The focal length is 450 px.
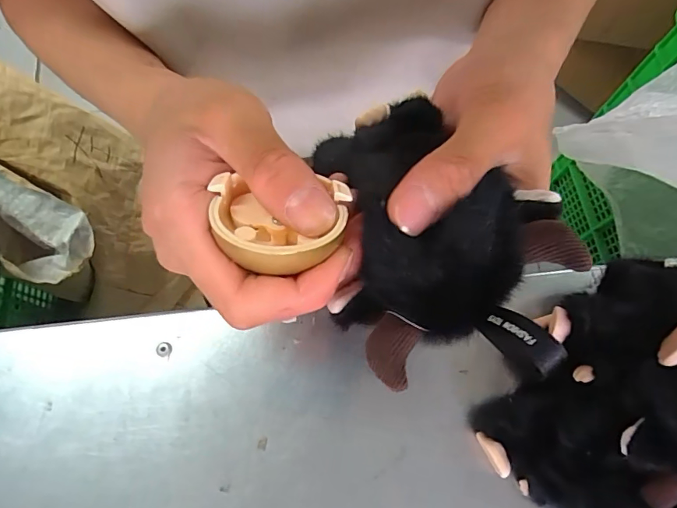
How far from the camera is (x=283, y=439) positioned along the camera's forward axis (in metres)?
0.269

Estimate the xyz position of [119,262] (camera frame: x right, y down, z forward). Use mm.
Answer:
(-365, 15, 746)

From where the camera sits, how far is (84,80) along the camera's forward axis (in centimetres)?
27.6

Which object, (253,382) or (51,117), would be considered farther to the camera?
(51,117)

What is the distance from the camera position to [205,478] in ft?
0.853

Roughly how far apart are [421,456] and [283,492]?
0.275ft

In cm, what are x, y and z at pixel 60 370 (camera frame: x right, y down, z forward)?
(-17.2, 7.2, 27.6)

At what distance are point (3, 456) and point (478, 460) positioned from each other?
27.8 cm

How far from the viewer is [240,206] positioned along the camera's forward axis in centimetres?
17.3

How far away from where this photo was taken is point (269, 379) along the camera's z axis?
10.99 inches

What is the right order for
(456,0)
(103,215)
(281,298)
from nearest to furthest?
(281,298) → (456,0) → (103,215)

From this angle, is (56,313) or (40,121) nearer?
(40,121)

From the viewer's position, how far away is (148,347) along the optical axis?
0.282 meters

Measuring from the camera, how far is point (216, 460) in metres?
0.264

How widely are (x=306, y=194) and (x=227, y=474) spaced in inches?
7.43

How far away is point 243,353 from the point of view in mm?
284

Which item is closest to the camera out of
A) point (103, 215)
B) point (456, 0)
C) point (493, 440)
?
point (493, 440)

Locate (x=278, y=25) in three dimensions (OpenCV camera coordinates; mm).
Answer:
(-43, -164, 320)

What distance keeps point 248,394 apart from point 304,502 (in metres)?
0.070

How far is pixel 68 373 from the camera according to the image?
0.907 feet

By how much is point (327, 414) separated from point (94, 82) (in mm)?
243

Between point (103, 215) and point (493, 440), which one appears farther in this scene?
point (103, 215)

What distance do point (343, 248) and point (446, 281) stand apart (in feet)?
0.126
